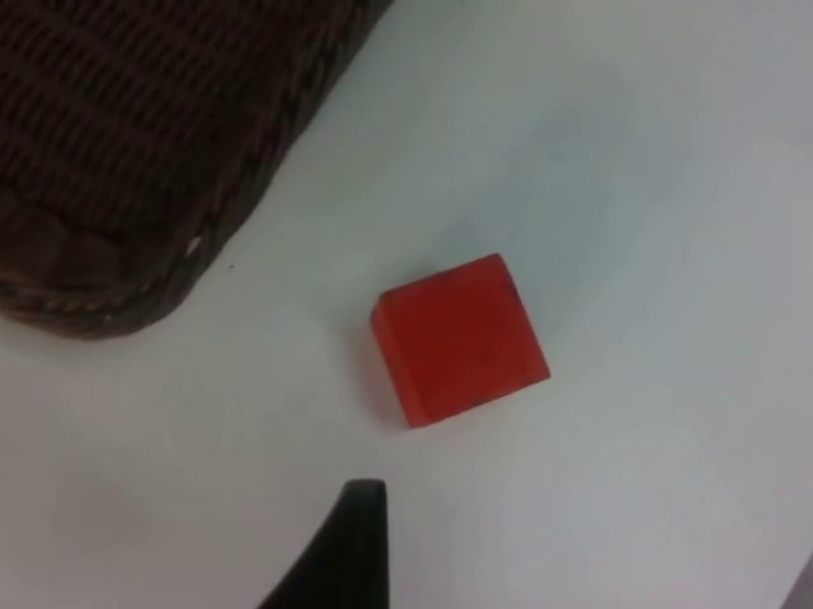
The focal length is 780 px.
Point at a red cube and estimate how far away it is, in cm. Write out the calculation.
Location: (452, 330)
Edge pixels: (432, 275), (481, 403)
Apparent span = sqrt((481 - 432)^2 + (403 - 275)^2) = 137 px
Physical span ≈ 4.8 cm
Depth = focal length * physical span / apparent span = 780 * 4.8 / 137 = 27.3 cm
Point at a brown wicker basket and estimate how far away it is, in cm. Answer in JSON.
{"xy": [154, 114], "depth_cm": 30.7}
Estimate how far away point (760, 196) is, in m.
0.350
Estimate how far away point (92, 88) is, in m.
0.306
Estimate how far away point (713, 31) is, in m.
0.362
